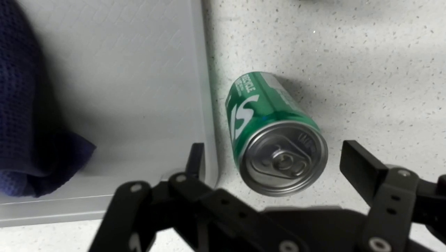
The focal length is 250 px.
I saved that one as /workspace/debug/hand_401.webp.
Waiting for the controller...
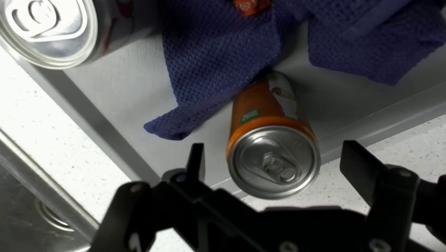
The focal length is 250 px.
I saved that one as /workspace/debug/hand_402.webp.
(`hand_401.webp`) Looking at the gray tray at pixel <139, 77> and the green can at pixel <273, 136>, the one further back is the gray tray.
